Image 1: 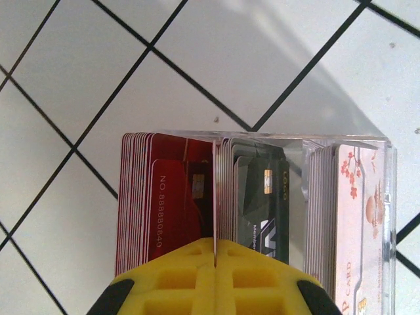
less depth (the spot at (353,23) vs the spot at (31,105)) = spot at (353,23)
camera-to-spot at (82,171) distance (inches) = 8
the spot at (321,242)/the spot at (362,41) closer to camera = spot at (321,242)
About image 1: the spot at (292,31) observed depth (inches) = 6
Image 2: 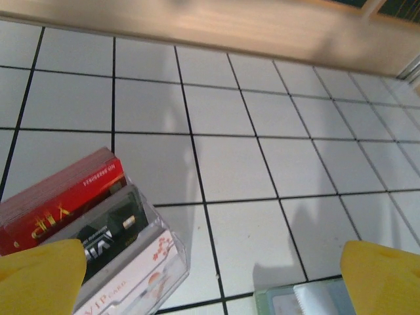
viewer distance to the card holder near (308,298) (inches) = 10
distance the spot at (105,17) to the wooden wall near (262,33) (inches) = 11
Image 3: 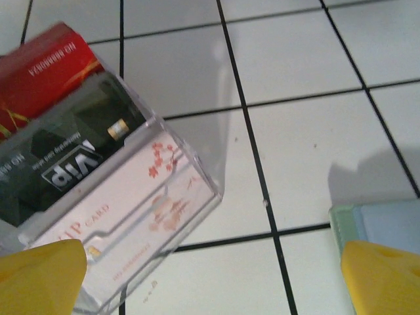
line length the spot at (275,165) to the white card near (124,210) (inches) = 4
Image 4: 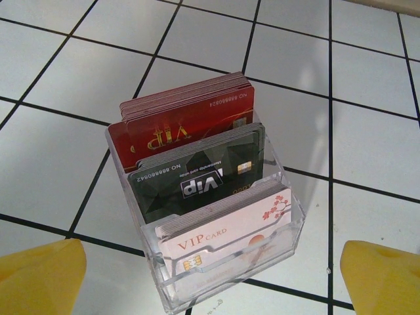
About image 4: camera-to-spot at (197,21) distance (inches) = 13
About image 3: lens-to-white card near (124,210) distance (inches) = 5
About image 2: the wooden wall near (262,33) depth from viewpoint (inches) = 20
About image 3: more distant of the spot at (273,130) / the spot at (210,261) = spot at (273,130)
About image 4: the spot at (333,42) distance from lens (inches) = 13
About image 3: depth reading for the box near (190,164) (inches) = 6
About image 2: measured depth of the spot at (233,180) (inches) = 13
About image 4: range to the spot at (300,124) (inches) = 10
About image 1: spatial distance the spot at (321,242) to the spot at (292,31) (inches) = 5
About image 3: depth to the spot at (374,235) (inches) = 6
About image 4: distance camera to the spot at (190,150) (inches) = 6
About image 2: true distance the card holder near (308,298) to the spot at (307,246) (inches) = 2
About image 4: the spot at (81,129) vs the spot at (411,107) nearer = spot at (81,129)
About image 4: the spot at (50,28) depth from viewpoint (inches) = 11
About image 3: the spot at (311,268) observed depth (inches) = 6
